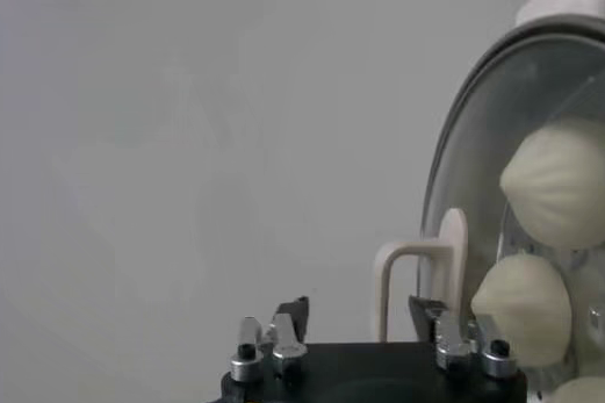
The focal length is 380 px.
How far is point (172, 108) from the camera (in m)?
0.542
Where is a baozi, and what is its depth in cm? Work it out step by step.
Location: (568, 172)
Edges: (543, 127), (602, 241)
Size in pixels = sqrt((602 - 543)^2 + (241 - 127)^2) = 128 px
Real size ≈ 7.5 cm
Distance from the camera = focal length * real size / size in pixels = 380 * 7.5 / 128 = 22.3 cm
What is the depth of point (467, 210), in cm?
30.2
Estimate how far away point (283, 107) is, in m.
0.546
